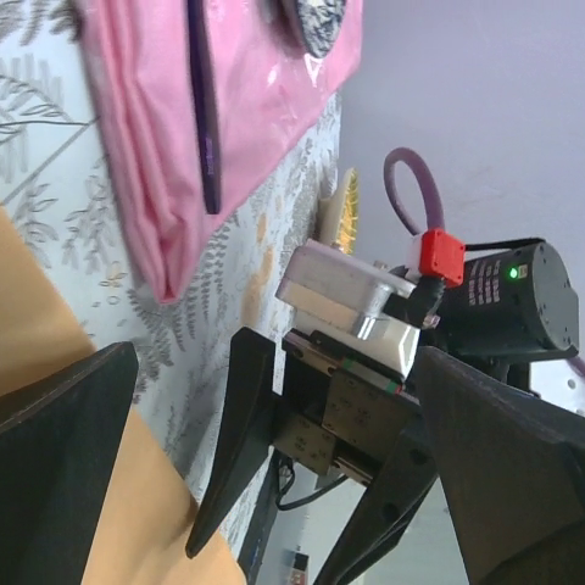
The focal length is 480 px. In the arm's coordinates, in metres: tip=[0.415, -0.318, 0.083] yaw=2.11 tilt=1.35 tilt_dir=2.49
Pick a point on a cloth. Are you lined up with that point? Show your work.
Cloth: pixel (272, 90)
Where the gripper would land, going straight down: (87, 326)
Error right in the picture ~ 0.193 m
Error up in the picture ~ 0.057 m
Picture right, in the arm's axes = (cos(yaw), sin(yaw)) = (cos(2.11), sin(2.11)) = (-0.513, 0.858)
Picture up, in the arm's axes = (-sin(yaw), cos(yaw)) = (-0.858, -0.513)
Move = error right * picture right + error up * picture up = 0.193 * (-0.513, 0.858) + 0.057 * (-0.858, -0.513) = (-0.148, 0.136) m
Target = tip + move = (0.415, -0.318) + (-0.148, 0.136) = (0.267, -0.182) m
Distance to move = sqrt((-0.148)**2 + 0.136**2) = 0.201 m
Lined up (within 0.02 m)? 0.201 >= 0.02, so no
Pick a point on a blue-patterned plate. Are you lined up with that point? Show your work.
Blue-patterned plate: pixel (316, 18)
Where the gripper would land, going straight down: (87, 326)
Error right in the picture ~ 0.277 m
Error up in the picture ~ 0.099 m
Picture right, in the arm's axes = (cos(yaw), sin(yaw)) = (cos(2.11), sin(2.11)) = (-0.513, 0.858)
Picture up, in the arm's axes = (-sin(yaw), cos(yaw)) = (-0.858, -0.513)
Move = error right * picture right + error up * picture up = 0.277 * (-0.513, 0.858) + 0.099 * (-0.858, -0.513) = (-0.227, 0.187) m
Target = tip + move = (0.415, -0.318) + (-0.227, 0.187) = (0.188, -0.131) m
Distance to move = sqrt((-0.227)**2 + 0.187**2) = 0.294 m
Lined up (within 0.02 m)? 0.294 >= 0.02, so no
